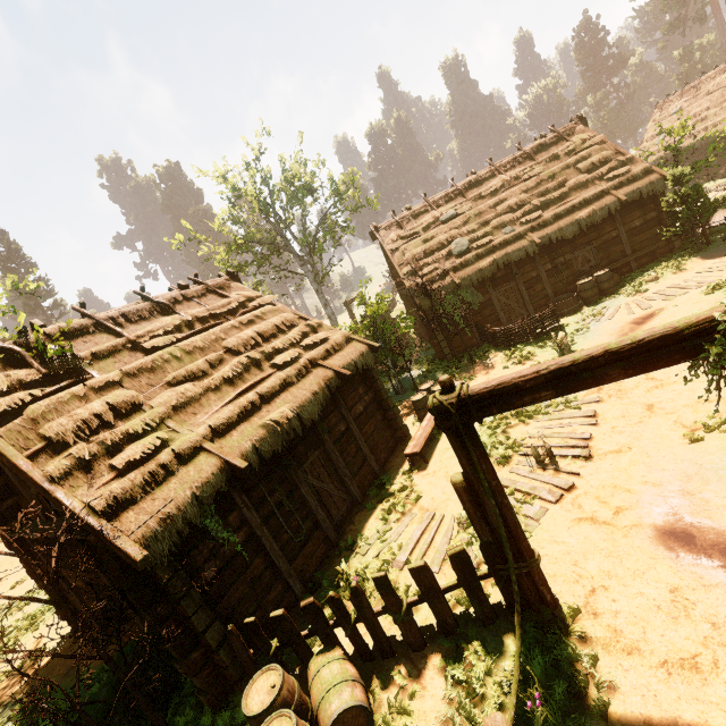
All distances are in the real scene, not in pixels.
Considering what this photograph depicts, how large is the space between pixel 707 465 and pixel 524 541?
4012 mm

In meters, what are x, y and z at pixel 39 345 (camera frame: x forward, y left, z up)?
(7.95, 7.09, 0.38)

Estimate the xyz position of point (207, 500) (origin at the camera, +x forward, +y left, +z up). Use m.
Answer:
(6.53, 2.81, -2.48)

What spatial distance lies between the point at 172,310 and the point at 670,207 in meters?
20.2

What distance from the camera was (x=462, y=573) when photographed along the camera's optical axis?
5.22 metres

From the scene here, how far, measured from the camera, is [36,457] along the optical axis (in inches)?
252

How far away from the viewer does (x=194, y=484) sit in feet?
21.2

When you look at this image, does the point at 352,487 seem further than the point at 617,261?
No

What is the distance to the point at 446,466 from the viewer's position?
31.7ft

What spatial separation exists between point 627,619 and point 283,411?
6.82 meters

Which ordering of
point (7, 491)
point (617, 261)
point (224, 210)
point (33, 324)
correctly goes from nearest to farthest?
point (33, 324) < point (7, 491) < point (617, 261) < point (224, 210)

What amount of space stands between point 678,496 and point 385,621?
5.41 metres

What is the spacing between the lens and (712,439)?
6629 millimetres

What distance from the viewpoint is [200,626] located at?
6031mm

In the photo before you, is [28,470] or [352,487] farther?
[352,487]

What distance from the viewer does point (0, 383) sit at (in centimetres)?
713

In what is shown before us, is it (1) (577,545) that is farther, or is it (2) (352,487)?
(2) (352,487)

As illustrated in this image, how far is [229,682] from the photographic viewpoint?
250 inches

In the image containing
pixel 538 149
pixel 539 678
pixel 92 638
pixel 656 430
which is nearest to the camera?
pixel 539 678

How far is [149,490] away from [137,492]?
17cm

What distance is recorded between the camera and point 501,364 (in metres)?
14.5

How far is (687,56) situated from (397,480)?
74590 mm

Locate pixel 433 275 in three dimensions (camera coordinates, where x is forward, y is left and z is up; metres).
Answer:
(17.78, -3.47, 4.31)
